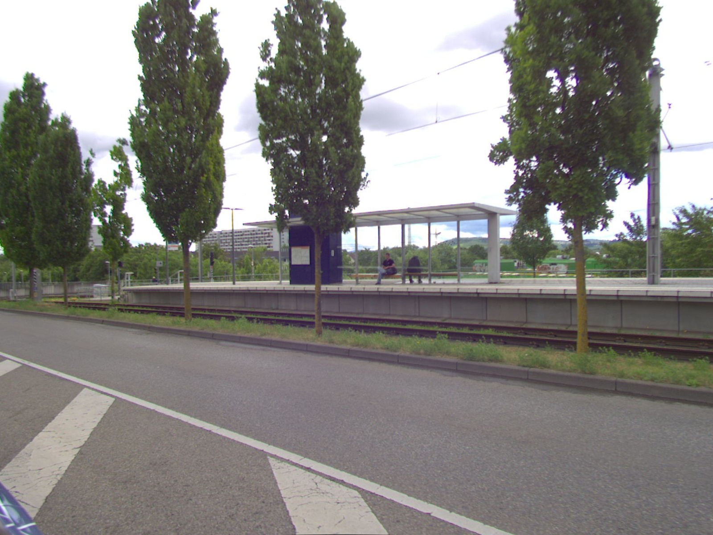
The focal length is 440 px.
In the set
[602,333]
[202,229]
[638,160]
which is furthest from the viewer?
[202,229]

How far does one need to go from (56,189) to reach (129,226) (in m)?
5.27

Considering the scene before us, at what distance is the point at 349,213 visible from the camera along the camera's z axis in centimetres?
1033

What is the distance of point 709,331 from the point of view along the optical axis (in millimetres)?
10694

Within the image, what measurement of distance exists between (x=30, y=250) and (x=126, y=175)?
10.6 meters

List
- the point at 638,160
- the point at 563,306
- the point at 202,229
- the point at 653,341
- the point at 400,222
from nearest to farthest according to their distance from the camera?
the point at 638,160 → the point at 653,341 → the point at 563,306 → the point at 202,229 → the point at 400,222

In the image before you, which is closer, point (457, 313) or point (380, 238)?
point (457, 313)

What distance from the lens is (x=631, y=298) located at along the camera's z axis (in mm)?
10999

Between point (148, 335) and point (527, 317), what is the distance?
10.6m

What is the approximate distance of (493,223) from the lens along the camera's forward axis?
1577 cm

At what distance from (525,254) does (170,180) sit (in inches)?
831

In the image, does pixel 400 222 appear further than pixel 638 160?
Yes

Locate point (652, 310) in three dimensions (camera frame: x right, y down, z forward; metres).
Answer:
(7.40, 1.04, 11.37)

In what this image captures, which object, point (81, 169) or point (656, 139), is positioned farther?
point (81, 169)

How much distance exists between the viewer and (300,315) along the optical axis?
17964 mm

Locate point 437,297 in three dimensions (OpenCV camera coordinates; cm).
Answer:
(261, 95, 1446)

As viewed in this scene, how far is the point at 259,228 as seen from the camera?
69.1ft

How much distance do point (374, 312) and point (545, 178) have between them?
10.6m

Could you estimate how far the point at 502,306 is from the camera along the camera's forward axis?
1362cm

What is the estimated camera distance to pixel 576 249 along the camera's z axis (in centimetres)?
714

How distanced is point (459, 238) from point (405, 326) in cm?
452

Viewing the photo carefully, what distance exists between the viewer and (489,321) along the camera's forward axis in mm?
13838

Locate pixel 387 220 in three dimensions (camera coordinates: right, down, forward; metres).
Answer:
(1.28, -1.89, 18.42)
